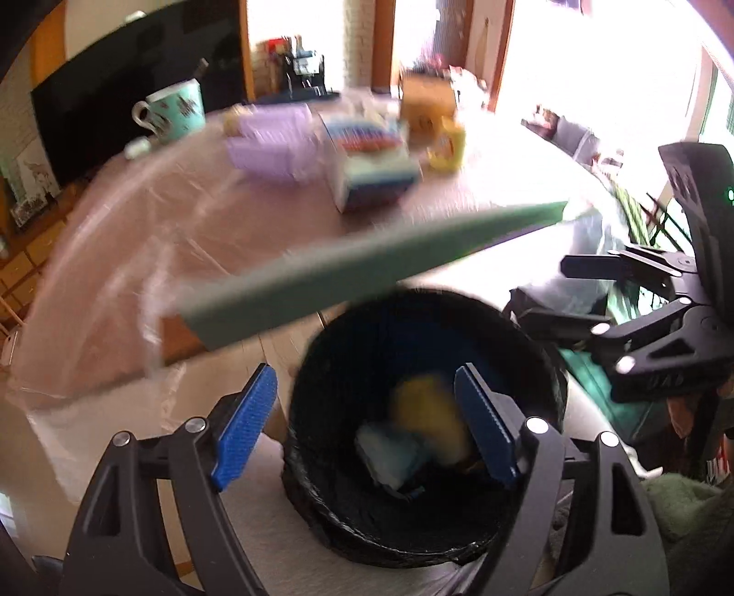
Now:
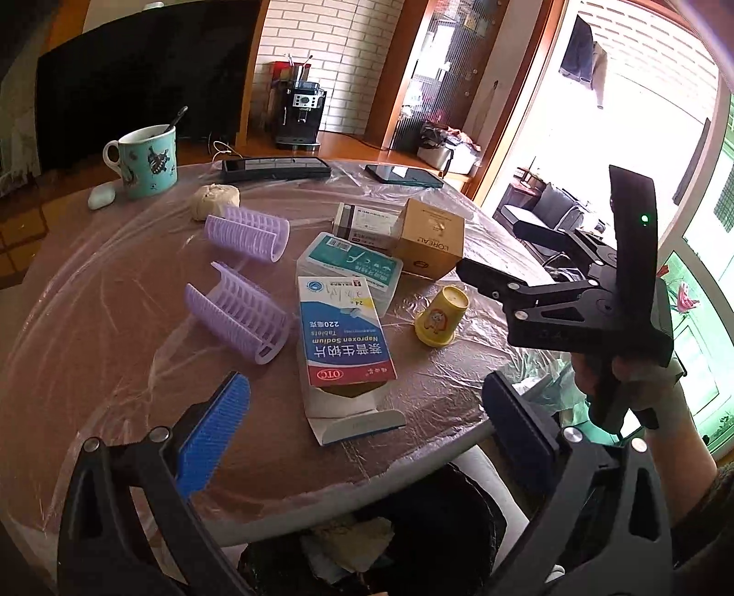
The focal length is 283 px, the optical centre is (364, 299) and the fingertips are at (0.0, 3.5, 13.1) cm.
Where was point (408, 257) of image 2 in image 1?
[413, 116]
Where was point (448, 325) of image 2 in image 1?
[454, 151]
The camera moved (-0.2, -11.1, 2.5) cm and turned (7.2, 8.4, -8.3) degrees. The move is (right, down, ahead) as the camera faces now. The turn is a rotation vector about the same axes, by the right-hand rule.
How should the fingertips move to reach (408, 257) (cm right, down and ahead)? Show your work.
Same point in image 1: (413, 116)
Lens distortion: too large to triangulate
Depth ≈ 24.4 cm
Right of the camera = (x − centre x) × depth / focal length = (408 − 364) × 24.4 / 283 = 3.8 cm
Down from the camera = (y − centre y) × depth / focal length = (257 − 299) × 24.4 / 283 = -3.6 cm
Offset = (right, down, depth) − fingertips = (3.8, -3.6, 24.4) − (0.0, 3.5, 13.1) = (3.8, -7.1, 11.3) cm
If I closed now, would that point be between the fingertips? no
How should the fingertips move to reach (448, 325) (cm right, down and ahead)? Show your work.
Same point in image 1: (454, 151)
Lens distortion: too large to triangulate
Depth ≈ 20.4 cm
Right of the camera ≈ 6.3 cm
Down from the camera ≈ 2.0 cm
Offset = (right, down, depth) − fingertips = (6.3, 2.0, 20.4) − (0.0, 3.5, 13.1) = (6.3, -1.5, 7.3) cm
If I closed now, would that point be between the fingertips? no
